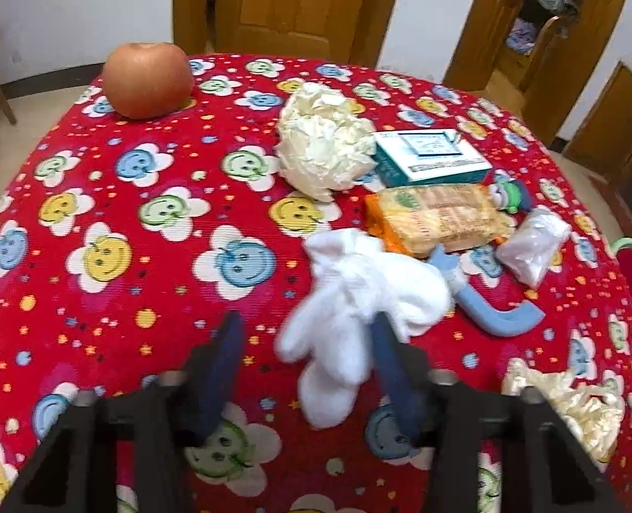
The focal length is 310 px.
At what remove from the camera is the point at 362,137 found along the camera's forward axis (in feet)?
0.58

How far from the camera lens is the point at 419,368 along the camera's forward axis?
0.08m

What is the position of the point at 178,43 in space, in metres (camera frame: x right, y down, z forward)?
(-0.647, -0.993, 1.118)

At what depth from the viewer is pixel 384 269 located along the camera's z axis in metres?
0.12

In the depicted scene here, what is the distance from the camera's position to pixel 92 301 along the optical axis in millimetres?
120

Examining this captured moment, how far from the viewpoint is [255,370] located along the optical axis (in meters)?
0.12

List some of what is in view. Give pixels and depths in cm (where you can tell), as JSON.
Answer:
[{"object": "clear plastic bag", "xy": [535, 240]}, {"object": "cracker pack", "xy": [436, 217], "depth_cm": 16.1}, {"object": "crumpled white tissue", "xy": [359, 303], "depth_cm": 11.1}, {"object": "small green toy", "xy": [510, 196], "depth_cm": 20.1}, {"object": "red smiley tablecloth", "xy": [109, 217], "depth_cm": 14.7}, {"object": "teal box", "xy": [431, 156], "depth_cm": 19.4}]

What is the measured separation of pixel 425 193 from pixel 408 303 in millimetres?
78

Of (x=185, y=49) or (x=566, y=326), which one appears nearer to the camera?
(x=566, y=326)

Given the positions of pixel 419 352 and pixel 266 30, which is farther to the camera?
pixel 266 30

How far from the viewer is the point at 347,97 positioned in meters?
0.26

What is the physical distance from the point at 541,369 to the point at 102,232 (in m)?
0.26

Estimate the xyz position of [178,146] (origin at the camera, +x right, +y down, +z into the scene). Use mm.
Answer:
(-93, -74, 188)

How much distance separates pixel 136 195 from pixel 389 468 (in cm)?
19.0

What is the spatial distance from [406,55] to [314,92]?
1414 millimetres

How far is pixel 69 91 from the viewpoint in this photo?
3.706ft

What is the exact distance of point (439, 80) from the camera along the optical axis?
4.321 feet

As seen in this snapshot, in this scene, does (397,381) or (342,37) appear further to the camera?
(342,37)
